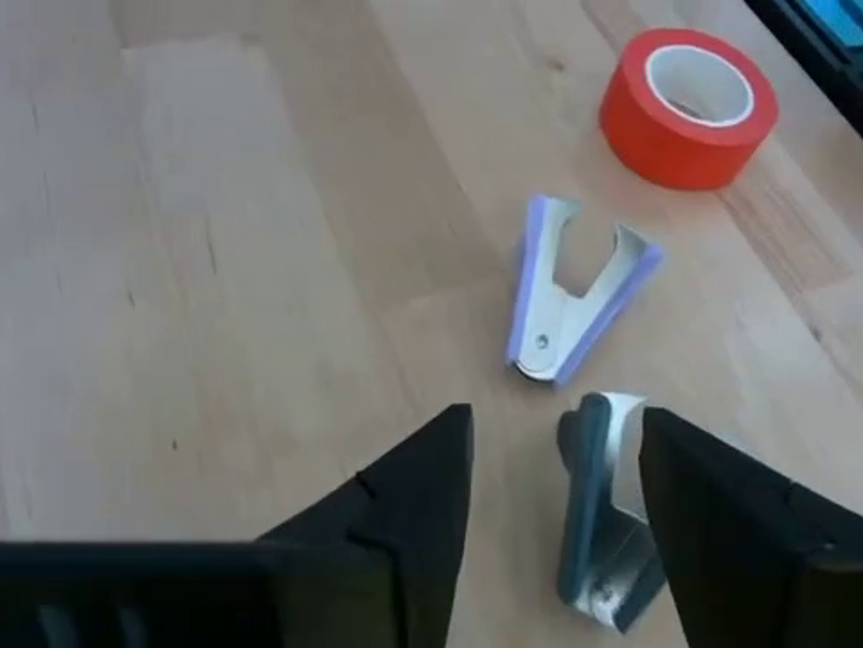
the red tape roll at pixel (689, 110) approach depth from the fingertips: 14.3 cm.
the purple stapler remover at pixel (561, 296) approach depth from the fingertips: 7.2 cm.
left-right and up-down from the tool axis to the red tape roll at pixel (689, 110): Right: 6.2 cm, up: 5.8 cm.
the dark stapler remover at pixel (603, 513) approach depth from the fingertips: 1.4 cm.
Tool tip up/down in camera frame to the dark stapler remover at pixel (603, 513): Down.
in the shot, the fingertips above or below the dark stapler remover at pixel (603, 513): Above.
